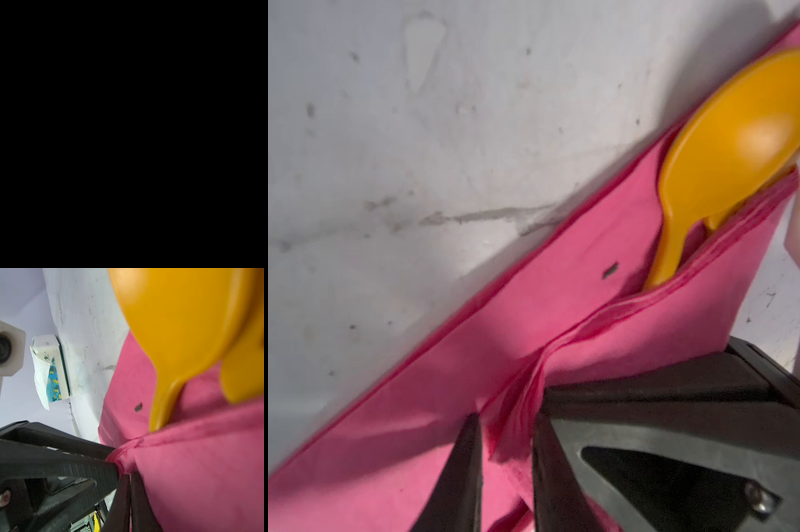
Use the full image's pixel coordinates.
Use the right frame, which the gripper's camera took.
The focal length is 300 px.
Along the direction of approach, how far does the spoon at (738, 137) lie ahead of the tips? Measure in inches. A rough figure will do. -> about 1 inch
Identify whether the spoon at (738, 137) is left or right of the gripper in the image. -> right
